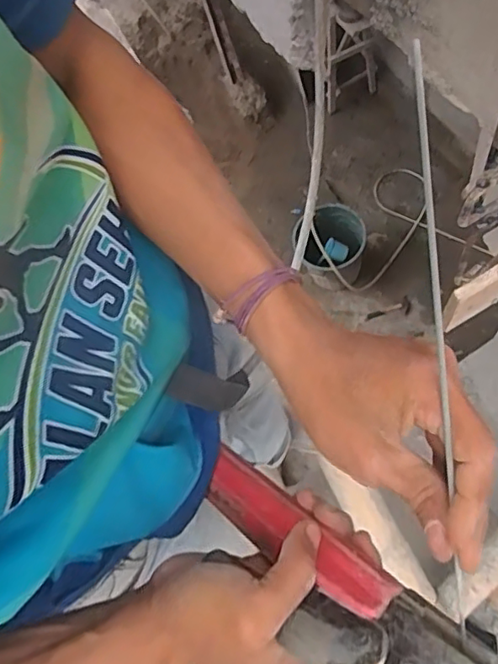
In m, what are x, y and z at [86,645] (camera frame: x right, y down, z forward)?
(-0.069, 0.137, 0.360)

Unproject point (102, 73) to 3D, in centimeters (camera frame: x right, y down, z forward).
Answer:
(-8.8, -15.6, 32.1)

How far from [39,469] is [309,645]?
15.7 cm

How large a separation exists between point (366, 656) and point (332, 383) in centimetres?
13.2

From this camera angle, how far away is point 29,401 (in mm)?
313

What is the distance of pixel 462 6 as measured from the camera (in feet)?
1.55

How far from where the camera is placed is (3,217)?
0.25 metres

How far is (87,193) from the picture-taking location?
31.0 centimetres

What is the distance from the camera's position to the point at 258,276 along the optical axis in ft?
1.06

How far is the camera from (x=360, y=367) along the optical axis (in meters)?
0.29

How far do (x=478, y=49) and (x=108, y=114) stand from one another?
40.8cm

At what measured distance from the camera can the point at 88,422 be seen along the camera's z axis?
13.20 inches

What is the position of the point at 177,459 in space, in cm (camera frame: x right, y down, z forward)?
(-3.9, 7.1, 43.2)

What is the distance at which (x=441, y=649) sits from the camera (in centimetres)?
31.6

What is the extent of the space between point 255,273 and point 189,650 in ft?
0.61

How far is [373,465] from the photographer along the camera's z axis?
0.969ft
